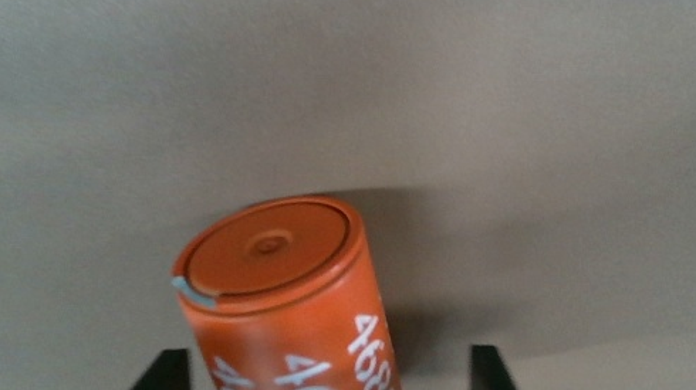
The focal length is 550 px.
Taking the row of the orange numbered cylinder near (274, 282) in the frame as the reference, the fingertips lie below it.
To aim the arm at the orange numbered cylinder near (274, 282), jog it 9 mm to the left and 39 mm up.
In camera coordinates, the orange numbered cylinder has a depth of 119 mm.
